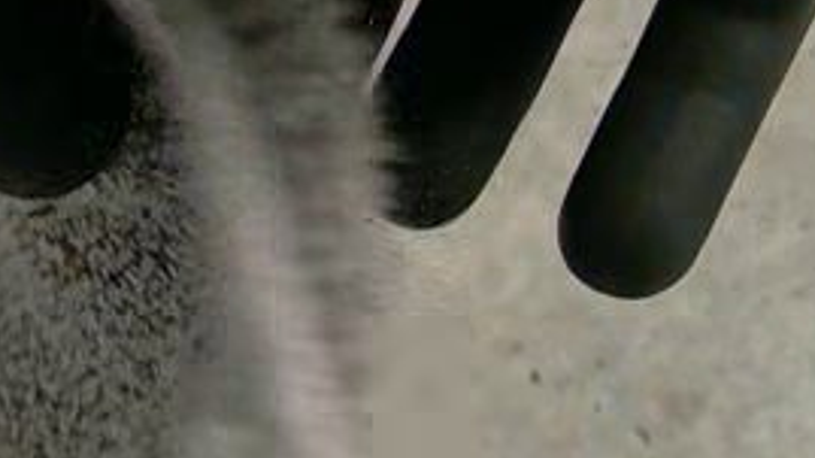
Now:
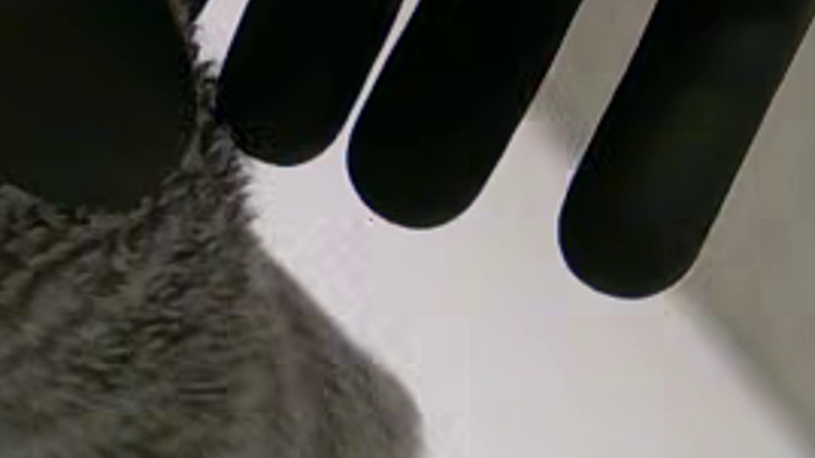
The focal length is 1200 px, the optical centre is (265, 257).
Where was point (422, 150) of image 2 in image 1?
moved
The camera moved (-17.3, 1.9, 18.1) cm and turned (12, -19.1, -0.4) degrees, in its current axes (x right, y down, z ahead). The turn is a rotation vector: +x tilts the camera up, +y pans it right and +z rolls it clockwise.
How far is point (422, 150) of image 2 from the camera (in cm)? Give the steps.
Match in image 1: it moved, so can't triangulate
Depth ≈ 14.3 cm
